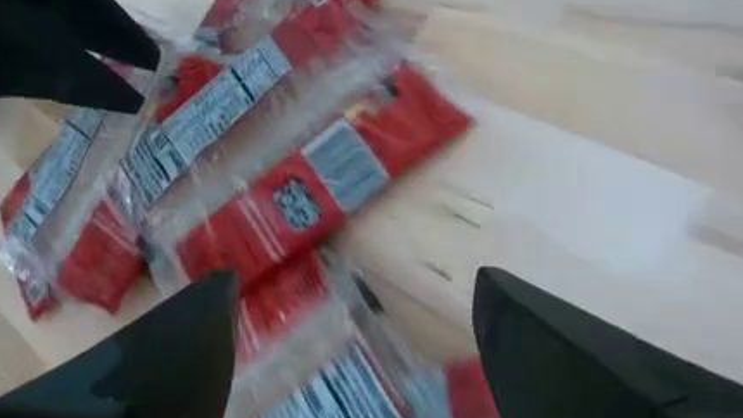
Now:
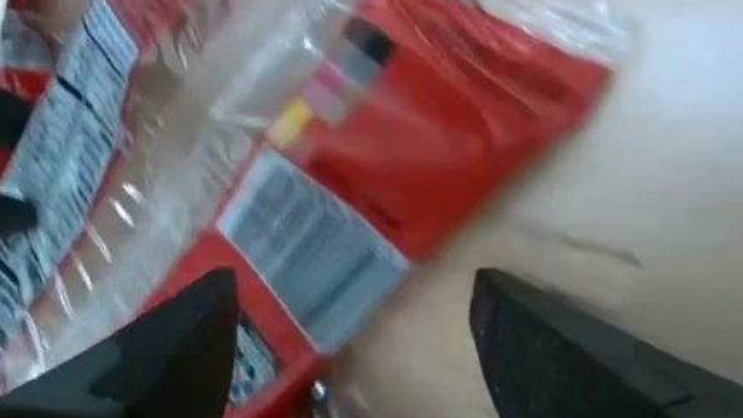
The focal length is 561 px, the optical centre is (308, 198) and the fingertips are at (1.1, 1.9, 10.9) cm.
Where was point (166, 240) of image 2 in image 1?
[272, 154]
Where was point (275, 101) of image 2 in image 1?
[350, 102]
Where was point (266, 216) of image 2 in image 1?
[330, 148]
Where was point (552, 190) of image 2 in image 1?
[450, 167]
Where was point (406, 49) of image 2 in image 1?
[405, 94]
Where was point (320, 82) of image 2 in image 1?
[370, 98]
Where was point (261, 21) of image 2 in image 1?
[351, 69]
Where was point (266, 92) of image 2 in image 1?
[347, 98]
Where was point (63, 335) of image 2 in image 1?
[192, 199]
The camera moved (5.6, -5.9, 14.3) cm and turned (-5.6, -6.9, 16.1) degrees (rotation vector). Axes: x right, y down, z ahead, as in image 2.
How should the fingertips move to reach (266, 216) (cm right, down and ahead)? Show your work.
In image 1: (330, 148)
Lens distortion: small
Without the rotation = (330, 148) rotated by (5.6, 6.9, -16.1) degrees = (375, 78)
Shift in y = 78 - 216 = -138 px
Pixels from centre = 78 - 198 = -120 px
Depth = (focal length · move down - pixels from centre · move ahead) / shift = (561 · (-5.9) - (-120) · 14.3) / (-138) = (-3309.9 - (-1716)) / (-138) = -1593.9 / (-138) = 11.6 cm
Right of the camera = (x - centre x) · depth / focal length = (266 - 308) · 11.6 / 561 = -0.9 cm
Down from the camera = (y - centre y) · depth / focal length = (216 - 198) · 11.6 / 561 = 0.4 cm
From the fingertips = (right, down, depth) - fingertips = (-0.9, 0.4, 11.6) - (1.1, 1.9, 10.9) = (-2.0, -1.5, 0.7) cm
If I closed now, would that point be between the fingertips? maybe
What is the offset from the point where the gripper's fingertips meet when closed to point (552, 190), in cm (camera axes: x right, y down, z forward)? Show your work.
In image 1: (450, 167)
Lens distortion: small
Without the rotation = (450, 167) rotated by (5.6, 6.9, -16.1) degrees = (503, 60)
Shift in y = 60 - 190 = -130 px
Pixels from centre = 60 - 198 = -138 px
Depth = (focal length · move down - pixels from centre · move ahead) / shift = (561 · (-5.9) - (-138) · 14.3) / (-130) = (-3309.9 - (-1973.4)) / (-130) = -1336.5 / (-130) = 10.3 cm
Right of the camera = (x - centre x) · depth / focal length = (552 - 308) · 10.3 / 561 = 4.5 cm
Down from the camera = (y - centre y) · depth / focal length = (190 - 198) · 10.3 / 561 = -0.1 cm
From the fingertips = (right, down, depth) - fingertips = (4.5, -0.1, 10.3) - (1.1, 1.9, 10.9) = (3.4, -2.0, -0.6) cm
If I closed now, would that point be between the fingertips? no
